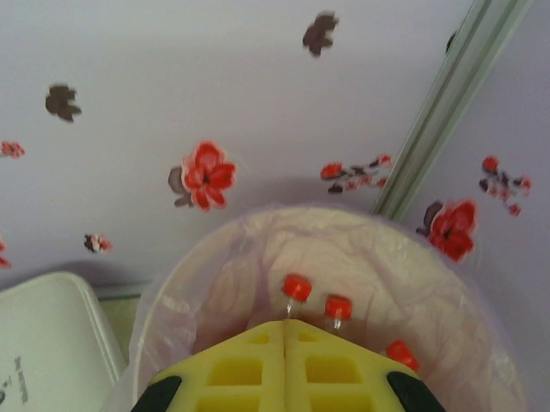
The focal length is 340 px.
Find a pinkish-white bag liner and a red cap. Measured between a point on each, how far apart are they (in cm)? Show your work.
Pinkish-white bag liner: at (407, 296), depth ≈ 31.2 cm
Red cap: at (296, 287), depth ≈ 36.6 cm
Offset in the image plane ≈ 10.1 cm
Depth offset = 36.6 − 31.2 = 5.4 cm
Total distance = √(offset in the image plane² + depth offset²) = √(10.1² + 5.4²) = 11.5 cm
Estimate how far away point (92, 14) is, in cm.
28.7
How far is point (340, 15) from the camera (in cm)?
32.1
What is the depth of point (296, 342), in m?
0.077
